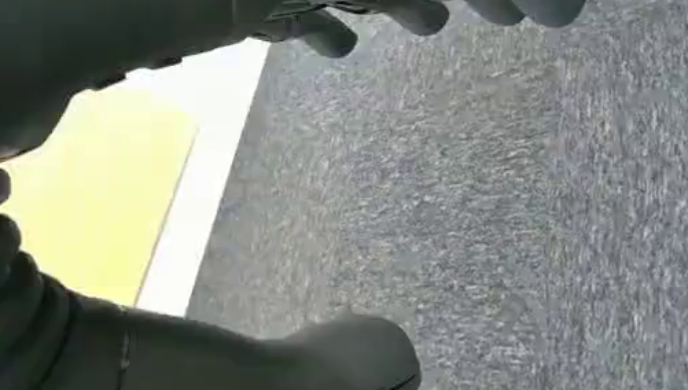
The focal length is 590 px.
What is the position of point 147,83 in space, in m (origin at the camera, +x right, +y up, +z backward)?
(-0.522, 0.303, -1.635)

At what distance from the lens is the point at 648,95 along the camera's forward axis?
666mm

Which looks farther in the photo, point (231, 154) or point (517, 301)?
point (231, 154)

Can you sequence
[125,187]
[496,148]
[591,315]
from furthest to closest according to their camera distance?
[125,187] > [496,148] > [591,315]

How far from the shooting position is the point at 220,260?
4.936ft

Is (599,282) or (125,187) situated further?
(125,187)

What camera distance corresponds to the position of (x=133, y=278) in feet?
5.08

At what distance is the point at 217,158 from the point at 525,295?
3.831 ft

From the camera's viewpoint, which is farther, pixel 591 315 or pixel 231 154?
pixel 231 154

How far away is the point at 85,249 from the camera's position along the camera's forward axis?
4.914 ft

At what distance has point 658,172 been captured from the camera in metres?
0.63

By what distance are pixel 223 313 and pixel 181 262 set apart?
0.28 meters

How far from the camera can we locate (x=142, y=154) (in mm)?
1606

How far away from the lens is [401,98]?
110.4 cm

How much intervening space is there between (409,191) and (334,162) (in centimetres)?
27.4

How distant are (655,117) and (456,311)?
0.37 metres

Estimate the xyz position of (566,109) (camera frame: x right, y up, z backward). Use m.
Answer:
(0.301, 0.116, -0.763)

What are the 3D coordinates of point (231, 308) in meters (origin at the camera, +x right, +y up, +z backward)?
(-0.246, -0.251, -1.370)

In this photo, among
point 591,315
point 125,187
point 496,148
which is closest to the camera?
point 591,315

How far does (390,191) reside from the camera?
3.409 feet

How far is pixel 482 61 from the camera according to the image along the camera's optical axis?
0.94 m

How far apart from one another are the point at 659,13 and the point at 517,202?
1.002 ft

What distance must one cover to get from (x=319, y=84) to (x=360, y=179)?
367 millimetres
